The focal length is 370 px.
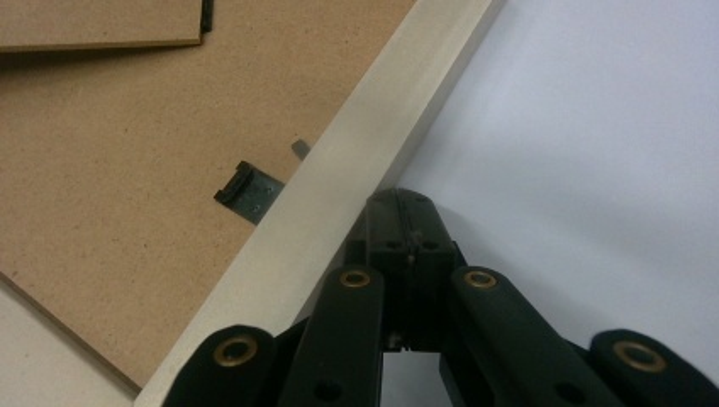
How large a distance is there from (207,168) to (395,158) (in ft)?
0.26

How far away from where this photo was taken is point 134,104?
0.17 metres

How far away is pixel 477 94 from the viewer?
0.423 ft

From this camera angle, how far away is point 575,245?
0.12 meters

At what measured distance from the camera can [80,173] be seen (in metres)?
0.16

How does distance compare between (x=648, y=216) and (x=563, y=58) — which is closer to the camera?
(x=648, y=216)

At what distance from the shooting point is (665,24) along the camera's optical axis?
0.466 ft

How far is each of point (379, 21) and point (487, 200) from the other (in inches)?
3.85

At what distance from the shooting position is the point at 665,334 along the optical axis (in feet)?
0.34

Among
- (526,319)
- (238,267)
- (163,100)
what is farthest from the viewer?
(163,100)

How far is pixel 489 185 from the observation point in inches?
4.95

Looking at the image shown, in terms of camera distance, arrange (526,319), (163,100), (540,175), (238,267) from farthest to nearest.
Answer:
(163,100) > (540,175) > (238,267) > (526,319)

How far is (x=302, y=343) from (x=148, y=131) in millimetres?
143

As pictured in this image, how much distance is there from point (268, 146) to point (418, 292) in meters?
0.09

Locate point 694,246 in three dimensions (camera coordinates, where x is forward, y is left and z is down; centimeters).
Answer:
(11.2, -10.2, 1.3)

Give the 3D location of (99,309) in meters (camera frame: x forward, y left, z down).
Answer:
(0.121, 0.086, 0.035)

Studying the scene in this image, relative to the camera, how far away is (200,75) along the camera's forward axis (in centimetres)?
16.6

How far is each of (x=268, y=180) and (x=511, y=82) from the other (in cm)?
9.8

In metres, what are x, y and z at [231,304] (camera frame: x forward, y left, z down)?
(0.098, 0.034, 0.027)

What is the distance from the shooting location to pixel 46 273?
5.31 inches

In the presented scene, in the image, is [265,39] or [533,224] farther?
[265,39]

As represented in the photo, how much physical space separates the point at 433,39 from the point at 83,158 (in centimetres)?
15.5

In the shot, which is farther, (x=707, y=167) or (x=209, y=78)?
(x=209, y=78)
